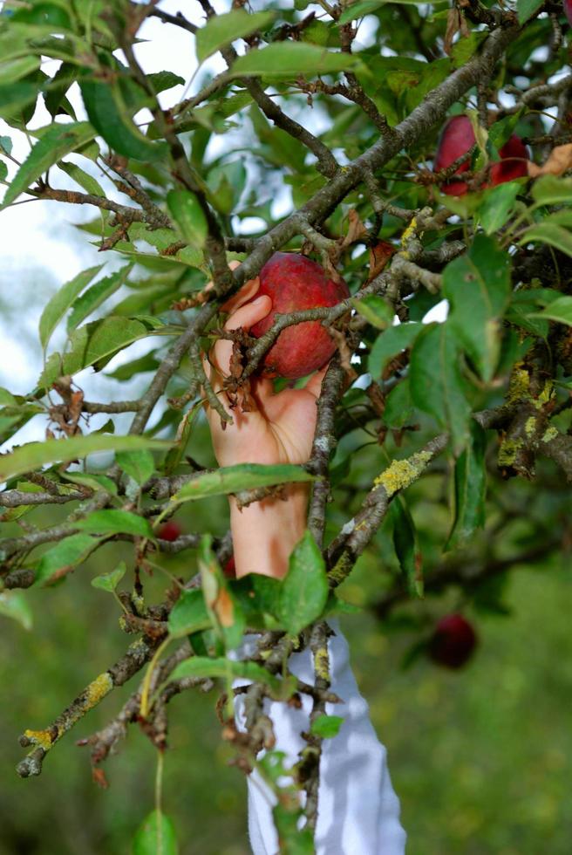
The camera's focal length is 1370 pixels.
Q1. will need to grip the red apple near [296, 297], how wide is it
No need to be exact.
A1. about 8 cm

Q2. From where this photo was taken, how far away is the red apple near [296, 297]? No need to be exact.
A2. about 83 cm

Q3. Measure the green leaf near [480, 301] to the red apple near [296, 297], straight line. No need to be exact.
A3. about 23 cm

